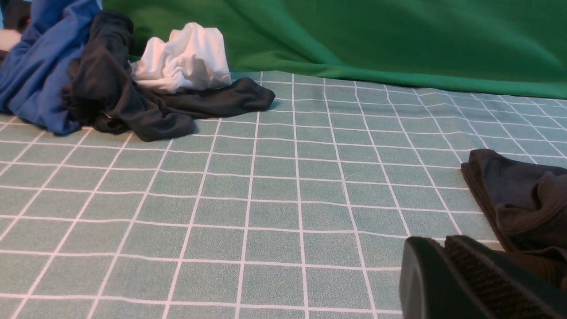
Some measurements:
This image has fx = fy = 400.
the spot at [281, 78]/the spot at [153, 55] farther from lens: The spot at [281, 78]
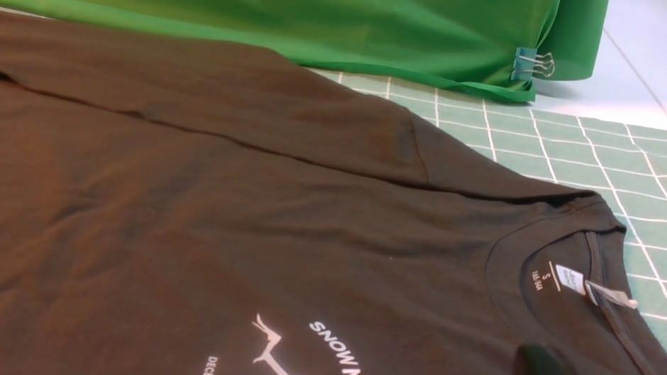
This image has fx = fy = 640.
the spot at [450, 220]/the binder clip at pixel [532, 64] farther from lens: The binder clip at pixel [532, 64]
